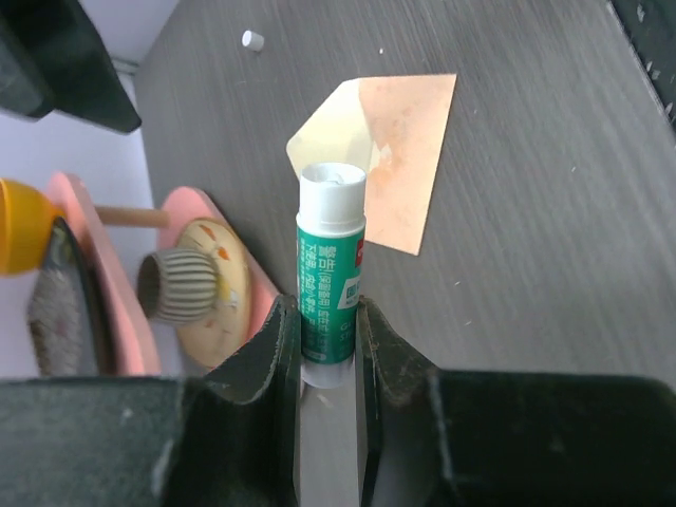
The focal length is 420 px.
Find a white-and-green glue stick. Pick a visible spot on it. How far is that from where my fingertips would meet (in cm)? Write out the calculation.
Where the fingertips would meet: at (329, 306), depth ≈ 14.9 cm
White-and-green glue stick: at (332, 221), depth ≈ 10.6 cm
Forward = object depth - fingertip depth = 10.6 - 14.9 = -4.3 cm
Right of the fingertips ≈ 0.2 cm
Down from the fingertips ≈ -2.7 cm
Straight-line distance = √(forward² + right² + down²) = √((-4.3)² + 0.2² + (-2.7)²) = 5.1 cm
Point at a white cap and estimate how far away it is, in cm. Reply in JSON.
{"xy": [251, 41], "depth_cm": 53.1}
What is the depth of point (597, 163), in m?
0.283
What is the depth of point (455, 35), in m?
0.353
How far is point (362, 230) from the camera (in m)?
0.114
